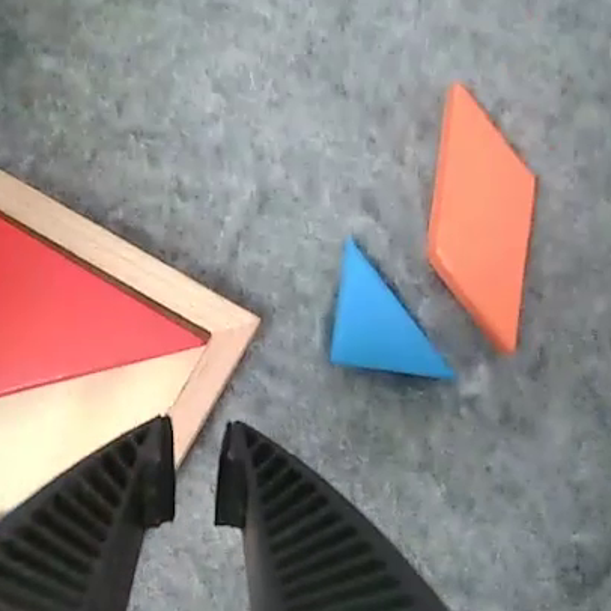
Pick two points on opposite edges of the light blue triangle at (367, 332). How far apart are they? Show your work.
Actual size ≈ 2.5 cm
Edge pixels: (331, 360), (404, 304)
Apparent size = √((404 − 331)² + (360 − 304)²) = 92 px
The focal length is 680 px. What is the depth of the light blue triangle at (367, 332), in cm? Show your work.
Depth = focal length × actual size / apparent size = 680 × 2.5 / 92 = 18.5 cm
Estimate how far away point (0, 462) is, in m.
0.195
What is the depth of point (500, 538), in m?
0.188
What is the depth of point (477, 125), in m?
0.185
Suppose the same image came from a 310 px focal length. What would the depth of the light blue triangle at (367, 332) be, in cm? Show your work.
Depth = focal length × actual size / apparent size = 310 × 2.5 / 92 = 8.4 cm
